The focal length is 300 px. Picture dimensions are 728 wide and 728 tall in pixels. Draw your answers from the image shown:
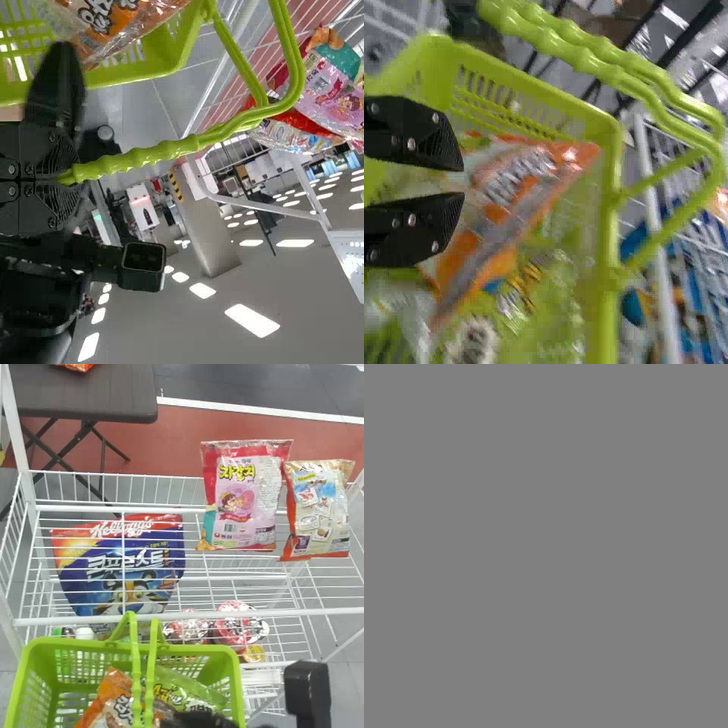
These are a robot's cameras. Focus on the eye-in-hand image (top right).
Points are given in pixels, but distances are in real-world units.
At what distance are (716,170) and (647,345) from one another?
0.325 m

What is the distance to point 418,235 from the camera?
0.459ft

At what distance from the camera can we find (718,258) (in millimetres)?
377

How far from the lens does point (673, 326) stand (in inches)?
9.07

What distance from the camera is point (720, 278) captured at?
365 millimetres

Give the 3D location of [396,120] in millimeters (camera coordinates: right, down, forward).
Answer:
(-61, -25, 125)

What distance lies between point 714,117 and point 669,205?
0.320 m

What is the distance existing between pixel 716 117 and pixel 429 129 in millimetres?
149

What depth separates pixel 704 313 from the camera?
1.166ft

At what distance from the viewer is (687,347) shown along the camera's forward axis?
1.149ft

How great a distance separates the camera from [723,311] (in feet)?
1.142

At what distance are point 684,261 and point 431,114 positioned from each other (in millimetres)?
379

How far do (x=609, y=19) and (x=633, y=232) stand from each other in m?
1.448

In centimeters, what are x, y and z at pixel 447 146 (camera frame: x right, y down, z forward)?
(-5.2, -1.9, 16.2)

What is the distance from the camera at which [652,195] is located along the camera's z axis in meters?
0.308

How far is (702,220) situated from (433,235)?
1.243 feet

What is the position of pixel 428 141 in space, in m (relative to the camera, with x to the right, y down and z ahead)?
(-0.059, -0.020, 0.152)

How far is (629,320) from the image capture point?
0.413 m
